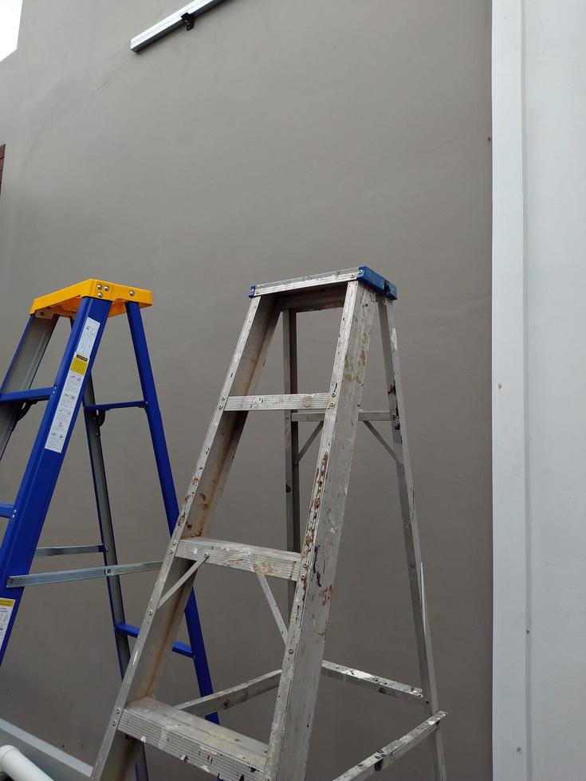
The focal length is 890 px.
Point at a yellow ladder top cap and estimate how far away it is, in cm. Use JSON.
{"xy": [89, 290], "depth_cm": 227.8}
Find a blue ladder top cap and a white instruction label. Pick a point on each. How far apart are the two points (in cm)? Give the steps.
Blue ladder top cap: pixel (359, 275), depth ≈ 204.5 cm
White instruction label: pixel (72, 387), depth ≈ 220.2 cm
Difference across the image ≈ 75.1 cm
Depth difference = 220.2 − 204.5 = 15.7 cm
Total distance = √(difference across the image² + depth difference²) = √(75.1² + 15.7²) = 76.7 cm
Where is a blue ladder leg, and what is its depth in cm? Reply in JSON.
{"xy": [167, 489], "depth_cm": 242.4}
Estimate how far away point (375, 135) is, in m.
2.83
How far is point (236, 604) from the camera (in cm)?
298.3
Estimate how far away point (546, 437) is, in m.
2.33
